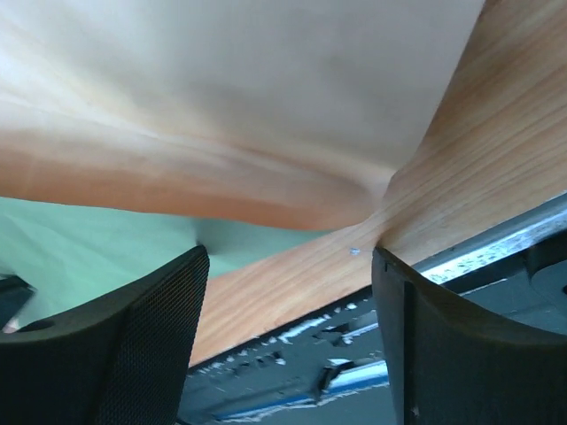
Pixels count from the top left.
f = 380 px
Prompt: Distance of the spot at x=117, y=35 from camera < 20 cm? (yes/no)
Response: yes

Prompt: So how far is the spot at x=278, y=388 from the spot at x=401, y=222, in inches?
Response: 7.9 in

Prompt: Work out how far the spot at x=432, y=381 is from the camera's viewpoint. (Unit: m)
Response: 0.086 m

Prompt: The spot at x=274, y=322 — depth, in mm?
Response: 213 mm

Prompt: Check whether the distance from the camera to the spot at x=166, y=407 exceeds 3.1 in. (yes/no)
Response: yes

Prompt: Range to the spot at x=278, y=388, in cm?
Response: 28.3 cm

